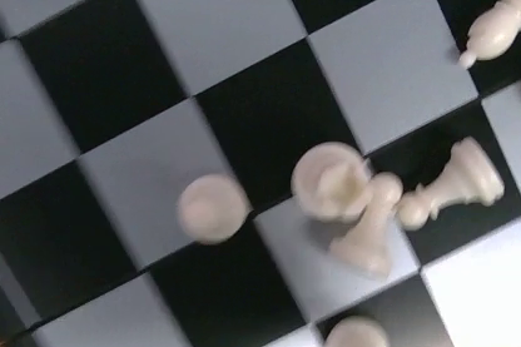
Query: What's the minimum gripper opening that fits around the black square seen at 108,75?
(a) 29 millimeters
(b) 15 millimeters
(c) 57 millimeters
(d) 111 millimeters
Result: (a)
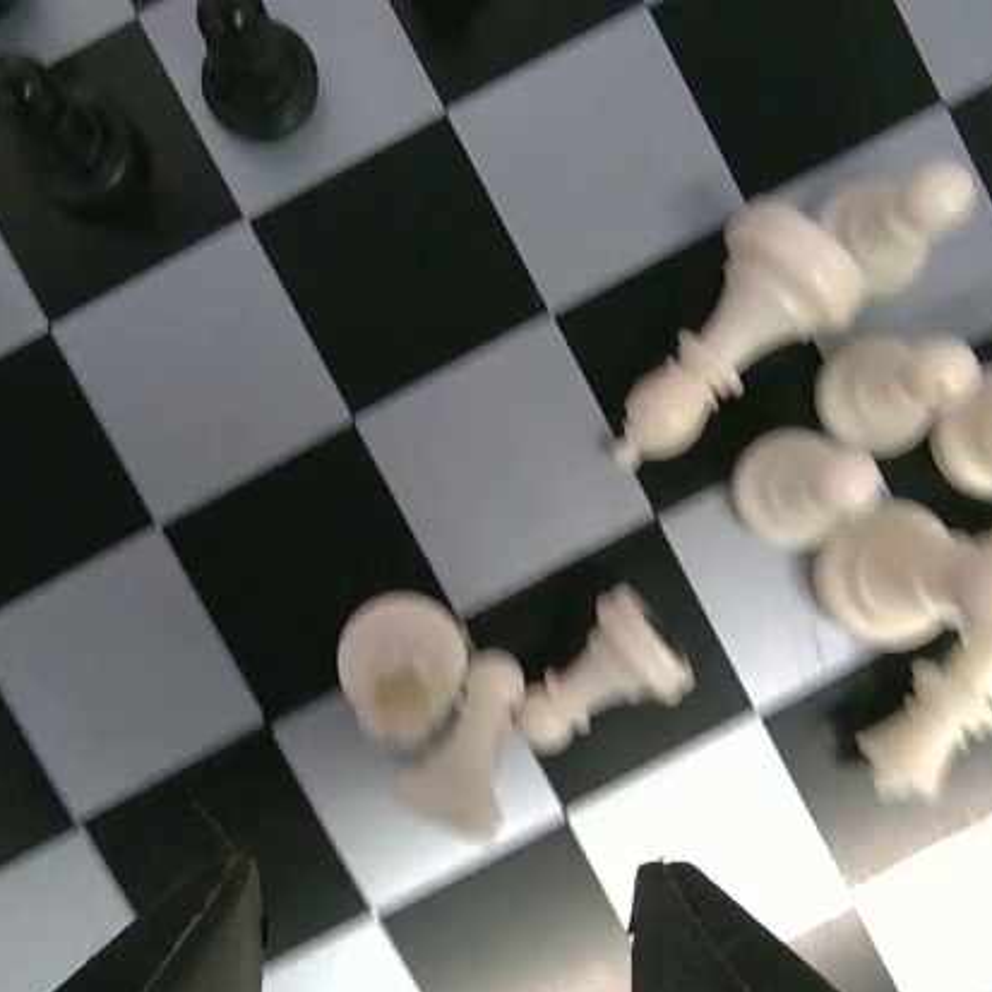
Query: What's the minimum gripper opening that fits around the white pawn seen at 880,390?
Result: 15 millimeters.
